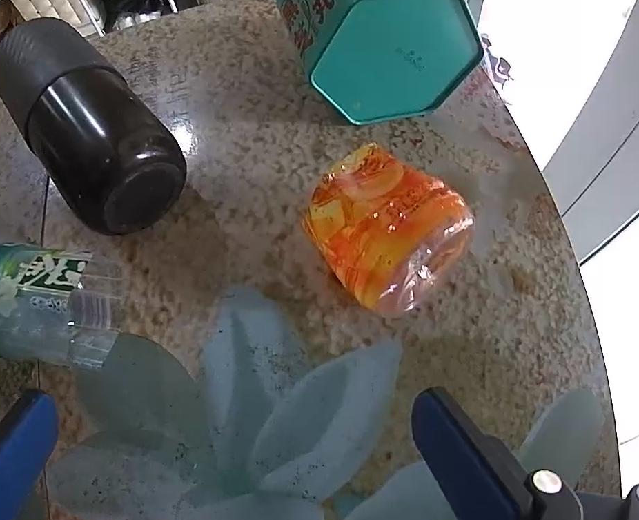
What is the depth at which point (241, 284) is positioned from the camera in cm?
21.6

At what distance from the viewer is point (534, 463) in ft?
0.589

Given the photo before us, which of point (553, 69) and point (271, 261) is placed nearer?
point (271, 261)

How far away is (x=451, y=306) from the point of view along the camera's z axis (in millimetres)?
210

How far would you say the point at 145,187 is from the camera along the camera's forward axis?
19.4 centimetres

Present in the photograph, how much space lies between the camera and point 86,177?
0.592ft

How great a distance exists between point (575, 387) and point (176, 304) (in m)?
0.222

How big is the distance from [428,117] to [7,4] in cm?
194.2

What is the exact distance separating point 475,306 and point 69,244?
236mm

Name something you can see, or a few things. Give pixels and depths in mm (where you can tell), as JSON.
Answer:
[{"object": "orange packet", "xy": [384, 242], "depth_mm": 160}, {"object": "teal hexagonal tin", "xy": [379, 21], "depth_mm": 180}, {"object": "black flask", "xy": [89, 139], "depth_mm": 180}, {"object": "clear green-labelled bottle", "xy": [25, 298]}]

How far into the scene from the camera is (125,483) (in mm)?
177

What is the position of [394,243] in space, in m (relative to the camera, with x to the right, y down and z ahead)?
(0.028, -0.006, 0.158)

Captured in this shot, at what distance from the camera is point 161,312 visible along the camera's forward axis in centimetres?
21.1

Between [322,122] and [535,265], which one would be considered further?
[322,122]

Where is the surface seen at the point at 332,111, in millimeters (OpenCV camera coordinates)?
(10, -93, 257)

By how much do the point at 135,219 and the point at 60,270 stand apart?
5.5cm

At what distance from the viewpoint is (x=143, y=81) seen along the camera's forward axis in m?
0.275

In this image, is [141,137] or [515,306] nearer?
[141,137]
